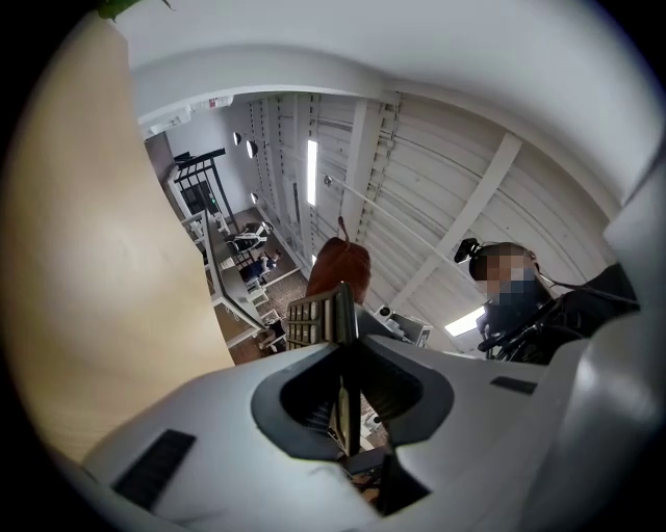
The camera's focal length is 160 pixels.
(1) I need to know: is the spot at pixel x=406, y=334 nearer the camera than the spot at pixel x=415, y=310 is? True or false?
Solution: True.
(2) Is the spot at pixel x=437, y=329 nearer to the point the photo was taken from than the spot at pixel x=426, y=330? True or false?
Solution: False.
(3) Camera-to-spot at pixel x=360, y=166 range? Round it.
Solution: It's roughly 7ft from the lens.
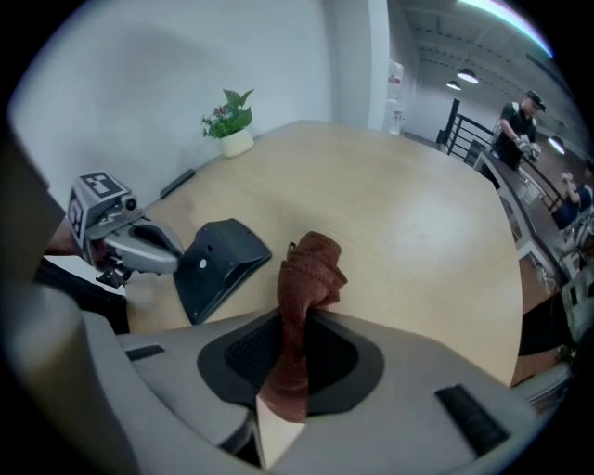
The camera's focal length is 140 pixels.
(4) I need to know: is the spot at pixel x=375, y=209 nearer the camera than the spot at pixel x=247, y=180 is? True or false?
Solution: True.
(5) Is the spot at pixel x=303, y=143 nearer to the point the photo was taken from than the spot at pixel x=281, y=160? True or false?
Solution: False.
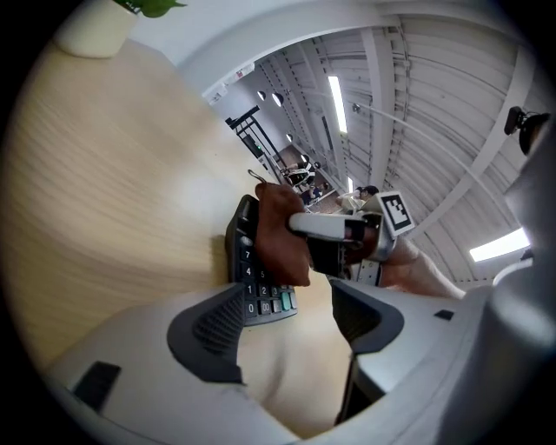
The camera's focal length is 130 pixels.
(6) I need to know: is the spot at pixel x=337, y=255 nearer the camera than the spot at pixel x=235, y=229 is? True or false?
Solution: False.
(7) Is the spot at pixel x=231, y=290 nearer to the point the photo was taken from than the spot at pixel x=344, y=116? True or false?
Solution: True.
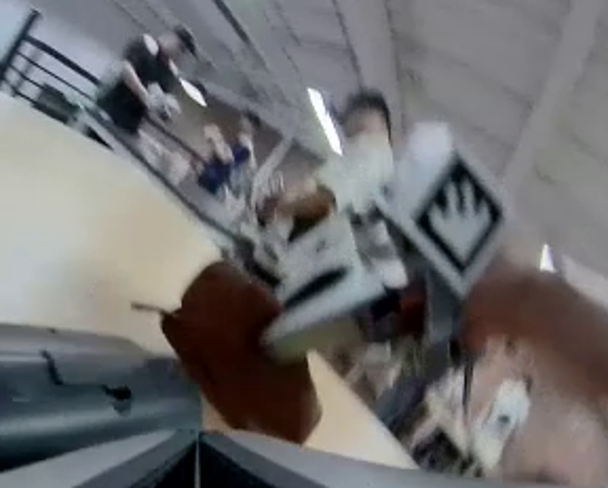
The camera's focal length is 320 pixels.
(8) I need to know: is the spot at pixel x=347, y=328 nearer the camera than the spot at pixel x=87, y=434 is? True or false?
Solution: False.
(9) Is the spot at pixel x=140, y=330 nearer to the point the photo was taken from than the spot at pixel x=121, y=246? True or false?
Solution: True.
